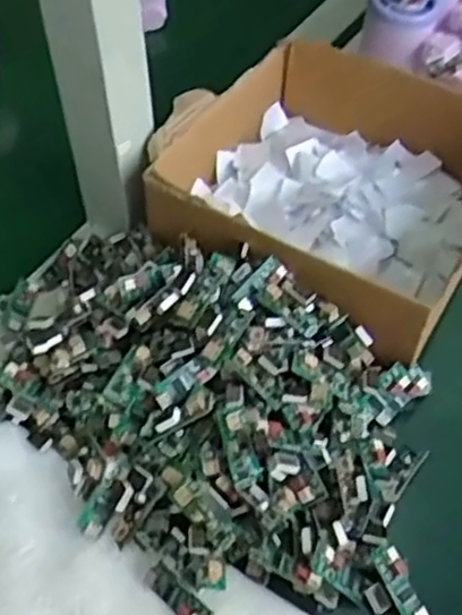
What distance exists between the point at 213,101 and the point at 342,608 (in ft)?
1.081

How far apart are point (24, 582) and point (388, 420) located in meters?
0.214

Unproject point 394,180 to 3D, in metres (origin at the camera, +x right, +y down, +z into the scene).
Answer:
(0.116, -0.090, 0.515)

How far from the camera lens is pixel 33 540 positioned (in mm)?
380

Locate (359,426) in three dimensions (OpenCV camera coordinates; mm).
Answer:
(73, 68, 417)

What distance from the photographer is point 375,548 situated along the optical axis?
0.378m

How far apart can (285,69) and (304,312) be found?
0.252 meters

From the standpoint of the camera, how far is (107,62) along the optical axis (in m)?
0.410

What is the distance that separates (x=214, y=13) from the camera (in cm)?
99.0

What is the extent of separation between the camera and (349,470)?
380 mm

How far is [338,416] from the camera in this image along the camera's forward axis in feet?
1.367

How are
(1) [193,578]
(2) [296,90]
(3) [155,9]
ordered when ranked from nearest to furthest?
(1) [193,578] → (2) [296,90] → (3) [155,9]

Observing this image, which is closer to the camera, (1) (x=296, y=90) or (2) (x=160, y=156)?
(2) (x=160, y=156)

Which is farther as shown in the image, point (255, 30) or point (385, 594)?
point (255, 30)

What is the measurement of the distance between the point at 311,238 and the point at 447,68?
0.172 meters

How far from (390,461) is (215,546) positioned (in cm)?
10.9

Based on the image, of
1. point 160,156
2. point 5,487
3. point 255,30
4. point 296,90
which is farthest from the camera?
point 255,30

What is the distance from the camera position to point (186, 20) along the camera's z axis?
1033mm

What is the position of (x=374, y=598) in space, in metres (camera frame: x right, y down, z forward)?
(0.071, 0.144, 0.365)

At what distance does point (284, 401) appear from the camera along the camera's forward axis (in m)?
0.387

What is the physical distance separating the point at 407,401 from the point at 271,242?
4.81 inches

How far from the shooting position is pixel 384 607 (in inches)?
14.29

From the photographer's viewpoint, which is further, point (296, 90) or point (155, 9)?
point (155, 9)
